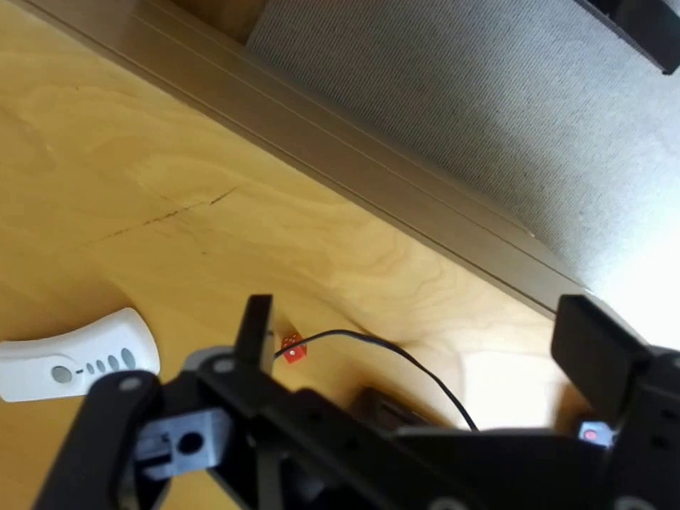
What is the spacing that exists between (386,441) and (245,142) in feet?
0.960

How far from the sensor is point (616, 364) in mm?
130

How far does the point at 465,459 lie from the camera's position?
0.295 feet

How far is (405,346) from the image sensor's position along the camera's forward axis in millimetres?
406

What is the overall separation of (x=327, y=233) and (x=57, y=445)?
0.310 metres

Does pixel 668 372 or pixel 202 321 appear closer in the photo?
pixel 668 372

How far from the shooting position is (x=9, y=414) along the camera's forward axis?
1.412 feet

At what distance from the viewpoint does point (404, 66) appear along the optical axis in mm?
1039

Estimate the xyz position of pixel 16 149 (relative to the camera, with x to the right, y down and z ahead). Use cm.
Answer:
(-22.5, -7.3, 34.9)

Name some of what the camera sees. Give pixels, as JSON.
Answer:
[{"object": "cord", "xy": [377, 341]}]

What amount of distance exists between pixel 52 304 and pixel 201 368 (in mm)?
340

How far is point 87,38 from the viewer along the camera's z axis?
1.134ft

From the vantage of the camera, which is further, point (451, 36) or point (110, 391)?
point (451, 36)

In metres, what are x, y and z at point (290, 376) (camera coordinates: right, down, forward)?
(-0.040, 0.098, 0.416)

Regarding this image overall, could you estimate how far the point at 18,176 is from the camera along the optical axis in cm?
35.6

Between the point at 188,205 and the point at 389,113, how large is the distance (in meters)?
0.777

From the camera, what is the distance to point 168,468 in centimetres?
11.2

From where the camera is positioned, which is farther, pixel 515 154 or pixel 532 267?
pixel 515 154
